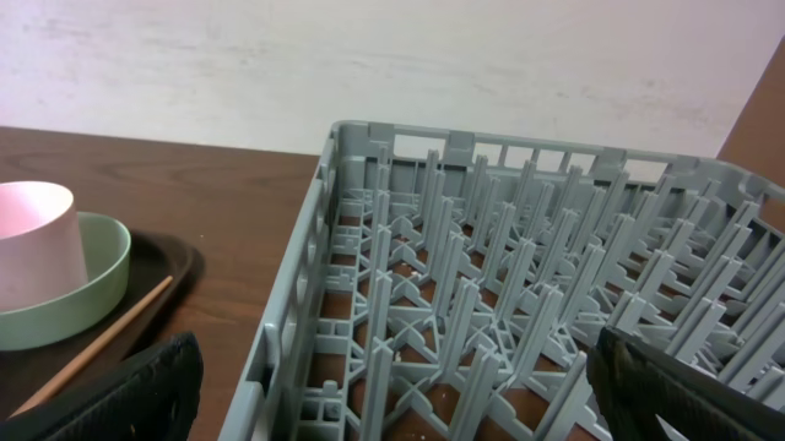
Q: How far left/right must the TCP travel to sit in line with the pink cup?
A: Left 0.219 m.
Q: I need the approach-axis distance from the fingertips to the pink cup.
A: 0.142 m.
